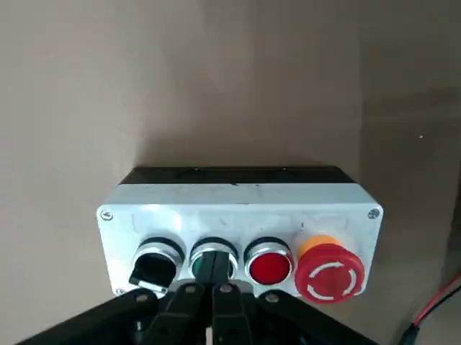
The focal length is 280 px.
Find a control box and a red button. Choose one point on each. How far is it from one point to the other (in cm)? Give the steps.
Control box: at (297, 229), depth ≈ 16.6 cm
Red button: at (330, 273), depth ≈ 15.3 cm
Difference across the image ≈ 2.7 cm
Depth difference = 16.6 - 15.3 = 1.3 cm
Distance = √(difference across the image² + depth difference²) = √(2.7² + 1.3²) = 3.0 cm
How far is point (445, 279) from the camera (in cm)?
26.9
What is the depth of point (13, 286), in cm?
26.3
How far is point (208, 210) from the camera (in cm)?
16.2
